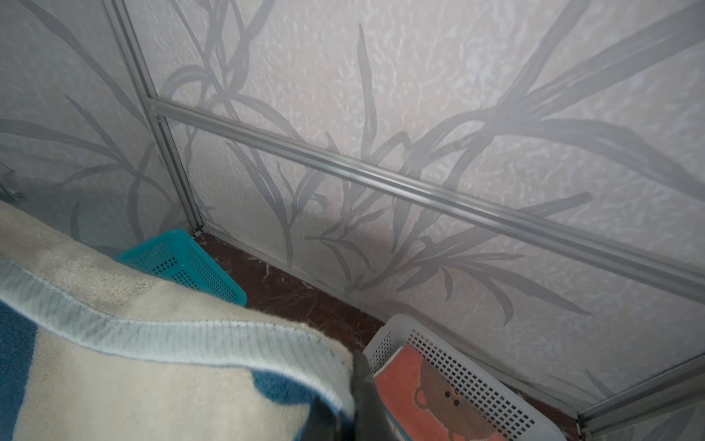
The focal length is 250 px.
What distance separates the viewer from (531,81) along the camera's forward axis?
31.6cm

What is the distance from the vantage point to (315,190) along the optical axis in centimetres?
58.7

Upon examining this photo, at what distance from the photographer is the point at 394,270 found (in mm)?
608

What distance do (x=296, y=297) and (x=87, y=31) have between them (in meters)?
0.72

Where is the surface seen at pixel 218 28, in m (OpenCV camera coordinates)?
(-0.237, -0.344, 0.471)

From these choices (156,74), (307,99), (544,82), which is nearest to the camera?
(544,82)

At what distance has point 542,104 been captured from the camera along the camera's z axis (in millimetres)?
322

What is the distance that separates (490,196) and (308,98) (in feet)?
1.19

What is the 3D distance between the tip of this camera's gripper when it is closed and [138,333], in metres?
0.12

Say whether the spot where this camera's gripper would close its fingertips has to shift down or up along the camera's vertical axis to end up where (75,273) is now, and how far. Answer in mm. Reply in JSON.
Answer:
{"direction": "up", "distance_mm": 19}

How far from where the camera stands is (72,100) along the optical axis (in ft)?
1.76

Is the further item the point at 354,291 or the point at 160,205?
the point at 160,205

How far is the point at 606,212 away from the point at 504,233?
12.6cm

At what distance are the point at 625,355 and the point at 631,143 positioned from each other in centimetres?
38.9

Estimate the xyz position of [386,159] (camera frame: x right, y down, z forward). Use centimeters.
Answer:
(7.9, -10.9, 46.3)

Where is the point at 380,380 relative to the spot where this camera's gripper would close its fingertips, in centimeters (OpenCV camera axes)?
(7.7, 25.3, 41.4)

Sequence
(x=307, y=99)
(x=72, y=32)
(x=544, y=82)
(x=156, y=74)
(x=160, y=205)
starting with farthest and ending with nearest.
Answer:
(x=160, y=205) > (x=156, y=74) > (x=72, y=32) > (x=307, y=99) > (x=544, y=82)

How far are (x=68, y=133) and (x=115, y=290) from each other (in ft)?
2.12

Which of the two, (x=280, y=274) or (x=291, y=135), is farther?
(x=280, y=274)

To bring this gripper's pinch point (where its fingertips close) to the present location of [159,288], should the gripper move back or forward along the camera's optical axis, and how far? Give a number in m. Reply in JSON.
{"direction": "forward", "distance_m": 0.058}

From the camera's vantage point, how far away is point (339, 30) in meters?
0.38

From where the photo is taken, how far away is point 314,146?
1.696 ft

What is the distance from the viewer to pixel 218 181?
2.409 feet

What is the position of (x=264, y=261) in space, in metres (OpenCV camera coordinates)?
(-0.250, 0.117, 0.785)

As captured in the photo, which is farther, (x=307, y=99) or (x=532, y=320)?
(x=532, y=320)

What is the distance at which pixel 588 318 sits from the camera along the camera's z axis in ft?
1.48

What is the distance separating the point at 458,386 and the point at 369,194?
42.0cm
